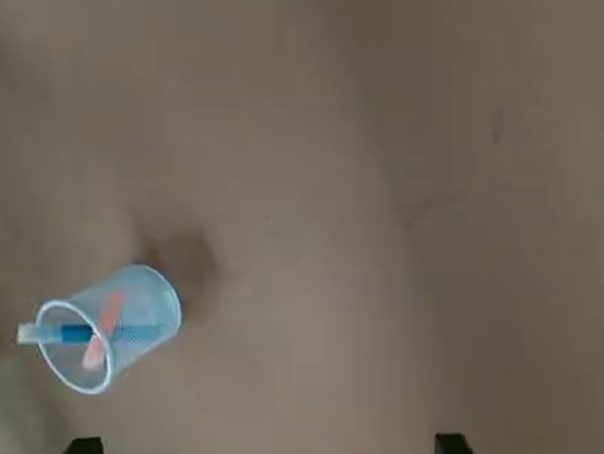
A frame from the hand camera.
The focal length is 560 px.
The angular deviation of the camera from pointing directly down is 33 deg.
